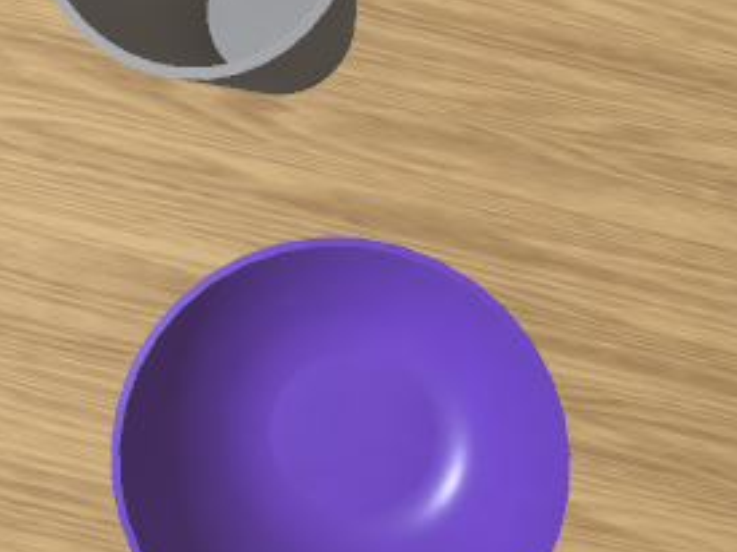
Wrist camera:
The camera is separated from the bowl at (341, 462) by 29cm.
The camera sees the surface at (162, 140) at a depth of 29cm.
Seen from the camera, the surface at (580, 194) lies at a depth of 28cm.
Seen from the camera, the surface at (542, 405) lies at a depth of 25cm.
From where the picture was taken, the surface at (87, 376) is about 30cm away.
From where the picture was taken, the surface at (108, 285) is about 30cm away.
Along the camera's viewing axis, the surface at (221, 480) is 29cm out.
